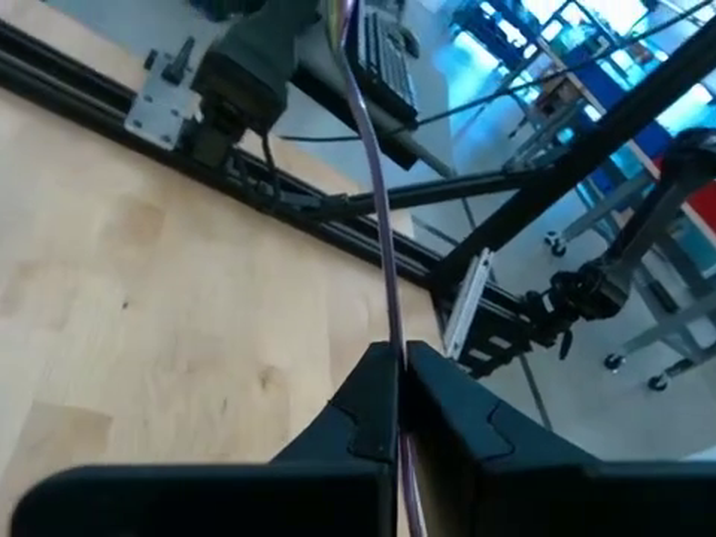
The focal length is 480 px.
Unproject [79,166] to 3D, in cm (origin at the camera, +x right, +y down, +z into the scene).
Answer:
(-25.8, -9.5, 44.1)

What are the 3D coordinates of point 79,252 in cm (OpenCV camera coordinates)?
(-22.6, -1.3, 38.6)

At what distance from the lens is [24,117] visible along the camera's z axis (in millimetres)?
435

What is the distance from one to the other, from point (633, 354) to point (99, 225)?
403.7 centimetres

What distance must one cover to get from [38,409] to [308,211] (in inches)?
14.13

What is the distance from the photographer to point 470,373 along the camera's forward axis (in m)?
0.844

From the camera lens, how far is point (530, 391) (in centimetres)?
254.5

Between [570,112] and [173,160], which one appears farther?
[570,112]

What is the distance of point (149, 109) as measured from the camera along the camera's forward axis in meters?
0.517

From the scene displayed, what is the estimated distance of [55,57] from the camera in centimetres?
48.1

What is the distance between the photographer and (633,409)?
3.260m

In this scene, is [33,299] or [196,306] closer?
[33,299]

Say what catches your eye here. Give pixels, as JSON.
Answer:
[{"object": "thin purple packet", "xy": [379, 224]}]

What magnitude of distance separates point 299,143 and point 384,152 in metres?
0.203

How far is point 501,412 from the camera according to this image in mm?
71

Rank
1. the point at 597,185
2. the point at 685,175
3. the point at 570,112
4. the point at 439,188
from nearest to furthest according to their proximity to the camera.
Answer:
1. the point at 439,188
2. the point at 685,175
3. the point at 597,185
4. the point at 570,112

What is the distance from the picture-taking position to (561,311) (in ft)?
2.604

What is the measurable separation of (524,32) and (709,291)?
9.510 feet
